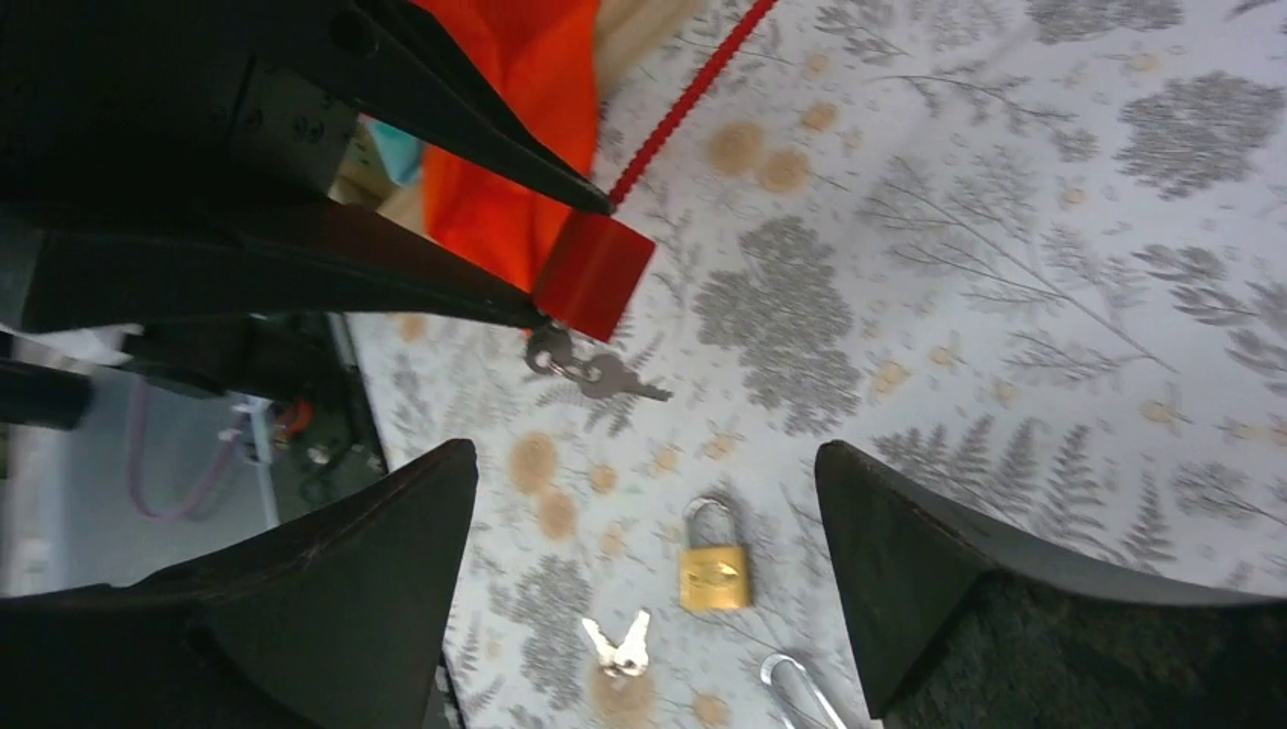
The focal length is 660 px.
The width across the short brass padlock works out to 0.035 metres.
